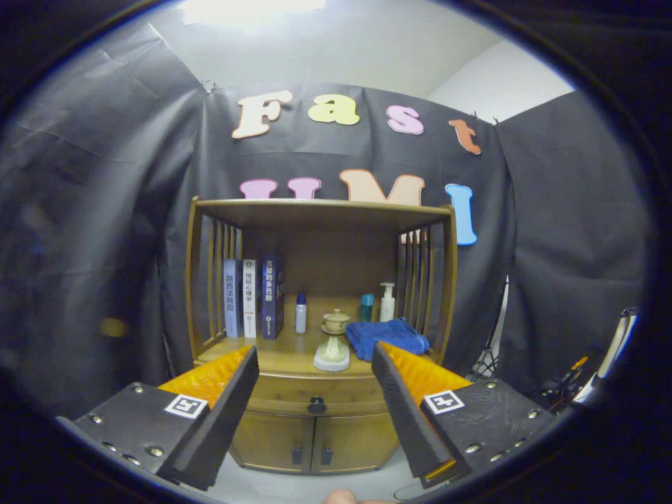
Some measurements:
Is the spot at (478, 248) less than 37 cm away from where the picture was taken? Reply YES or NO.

NO

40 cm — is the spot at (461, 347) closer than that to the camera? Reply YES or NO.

NO

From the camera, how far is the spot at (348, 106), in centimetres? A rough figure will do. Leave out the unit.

90

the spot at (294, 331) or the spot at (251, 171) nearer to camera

spot at (294, 331)

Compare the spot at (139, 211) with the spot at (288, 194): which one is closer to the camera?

spot at (139, 211)

